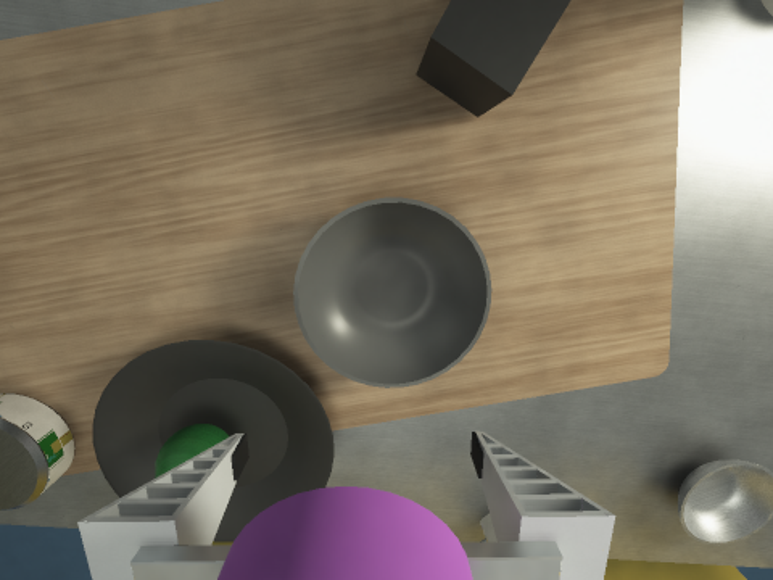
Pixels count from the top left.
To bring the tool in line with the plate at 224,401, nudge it left.
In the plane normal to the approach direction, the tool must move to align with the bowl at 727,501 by 0.327 m to the right and 0.166 m down.
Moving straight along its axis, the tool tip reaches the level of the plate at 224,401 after 0.123 m.
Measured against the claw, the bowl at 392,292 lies right.
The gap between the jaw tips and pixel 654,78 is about 0.298 m.
